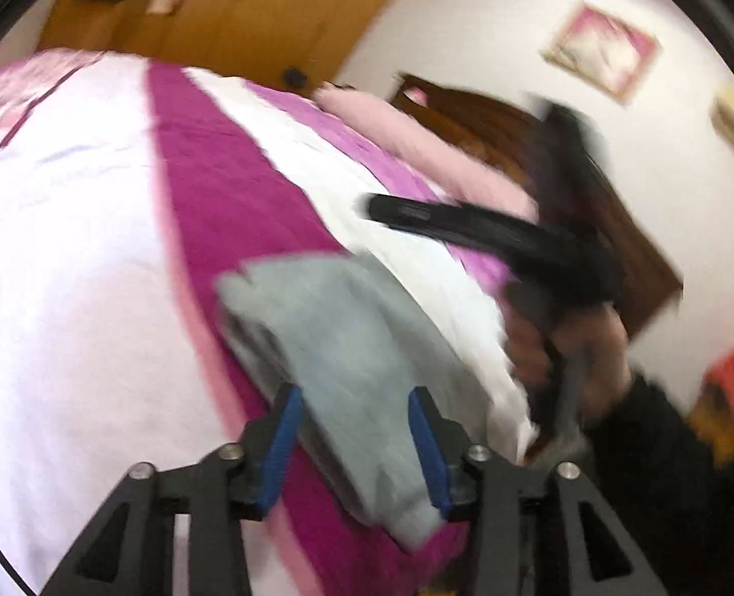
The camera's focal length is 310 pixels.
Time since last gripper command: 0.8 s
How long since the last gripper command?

The last gripper command was 0.8 s ago.

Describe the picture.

A gripper with blue-padded jaws reaches toward a grey cloth on a bed with a white, pink and purple striped cover, while a blurry hand holds a black device on the right.

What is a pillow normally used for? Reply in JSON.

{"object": "pillow", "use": "resting the head on"}

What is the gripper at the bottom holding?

Nothing clearly; its jaws are open

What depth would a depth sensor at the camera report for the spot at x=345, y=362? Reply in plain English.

Estimated at 19.0 centimeters.

